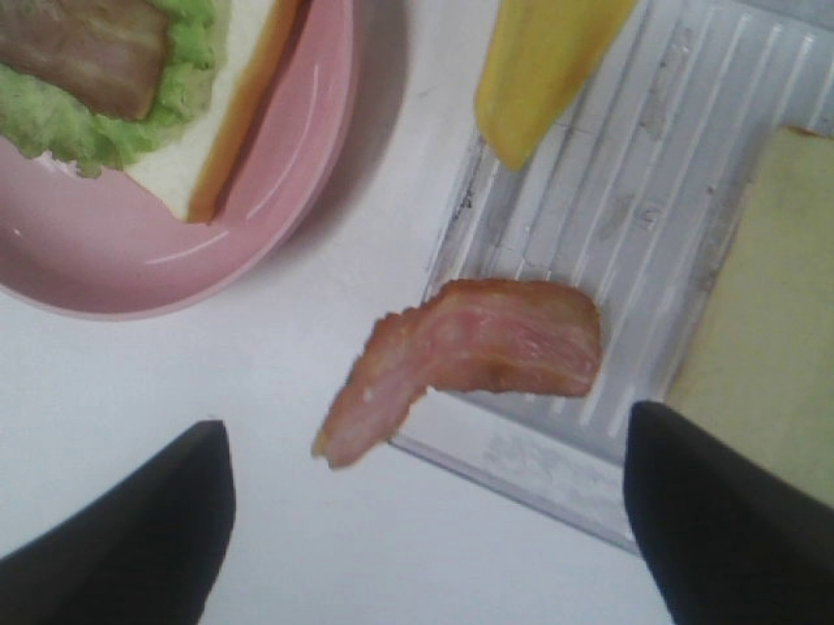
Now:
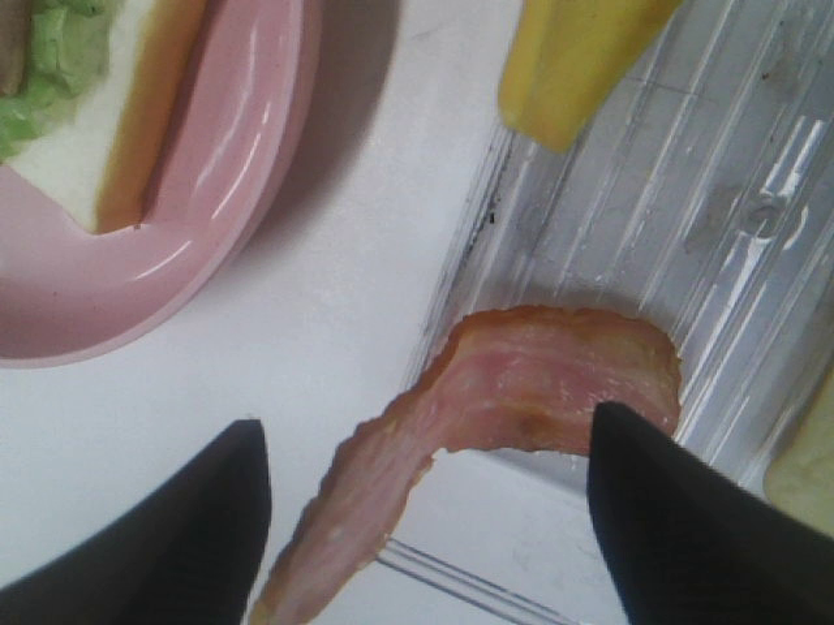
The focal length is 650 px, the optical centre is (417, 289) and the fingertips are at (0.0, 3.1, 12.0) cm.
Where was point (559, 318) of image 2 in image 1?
[515, 288]
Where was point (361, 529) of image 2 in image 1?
[381, 408]
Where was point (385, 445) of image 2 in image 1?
[401, 342]
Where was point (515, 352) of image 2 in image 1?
[485, 313]
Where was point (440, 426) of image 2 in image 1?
[432, 362]
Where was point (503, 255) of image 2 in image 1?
[477, 244]
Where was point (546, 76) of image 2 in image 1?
[503, 113]
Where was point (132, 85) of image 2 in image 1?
[225, 116]
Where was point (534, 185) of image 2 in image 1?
[498, 195]
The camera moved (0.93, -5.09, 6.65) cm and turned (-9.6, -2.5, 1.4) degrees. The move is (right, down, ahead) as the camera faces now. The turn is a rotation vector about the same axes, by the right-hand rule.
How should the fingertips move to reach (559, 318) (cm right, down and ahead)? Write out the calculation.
Same point in image 1: (515, 288)
Lens distortion: small
Without the rotation = (515, 288) rotated by (9.6, 2.5, -1.4) degrees = (545, 175)
Shift in y = 175 − 318 = -143 px
Pixels from centre = 175 − 289 = -114 px
Depth = (focal length × move down − pixels from centre × move ahead) ÷ shift = (650 × (-5.09) − (-114) × 6.65) ÷ (-143) = (-3308.5 − (-758.1)) ÷ (-143) = -2550.4 ÷ (-143) = 17.8 cm
Right of the camera = (x − centre x) × depth ÷ focal length = (559 − 417) × 17.8 ÷ 650 = 3.9 cm
Down from the camera = (y − centre y) × depth ÷ focal length = (318 − 289) × 17.8 ÷ 650 = 0.8 cm
Offset = (right, down, depth) − fingertips = (3.9, 0.8, 17.8) − (0.0, 3.1, 12.0) = (3.9, -2.3, 5.8) cm
Would closing now pinch that exact spot? no
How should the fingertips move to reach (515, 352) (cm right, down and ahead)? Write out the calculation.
Same point in image 1: (485, 313)
Lens distortion: small
Without the rotation = (485, 313) rotated by (9.6, 2.5, -1.4) degrees = (514, 201)
Shift in y = 201 − 352 = -151 px
Pixels from centre = 201 − 289 = -88 px
Depth = (focal length × move down − pixels from centre × move ahead) ÷ shift = (650 × (-5.09) − (-88) × 6.65) ÷ (-151) = (-3308.5 − (-585.2)) ÷ (-151) = -2723.3 ÷ (-151) = 18.0 cm
Right of the camera = (x − centre x) × depth ÷ focal length = (515 − 417) × 18.0 ÷ 650 = 2.7 cm
Down from the camera = (y − centre y) × depth ÷ focal length = (352 − 289) × 18.0 ÷ 650 = 1.7 cm
Offset = (right, down, depth) − fingertips = (2.7, 1.7, 18.0) − (0.0, 3.1, 12.0) = (2.7, -1.4, 6.0) cm
Would closing now pinch that exact spot? no
